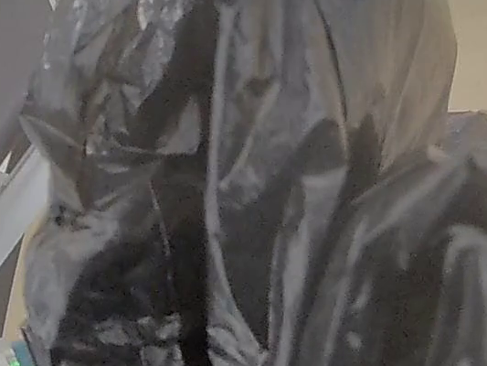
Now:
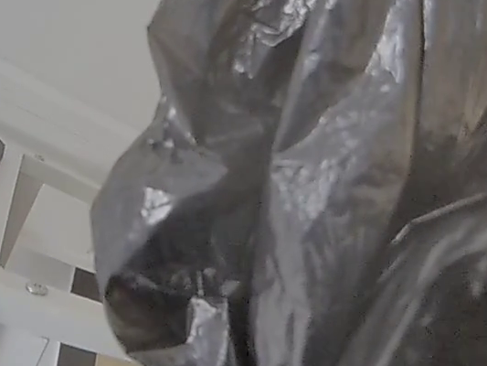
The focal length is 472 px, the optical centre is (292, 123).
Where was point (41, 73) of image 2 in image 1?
out of view
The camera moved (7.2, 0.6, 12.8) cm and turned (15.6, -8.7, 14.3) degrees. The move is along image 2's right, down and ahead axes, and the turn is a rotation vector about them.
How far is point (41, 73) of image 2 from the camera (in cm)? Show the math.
Same point in image 1: out of view, so can't triangulate
Estimated depth ≈ 55.1 cm
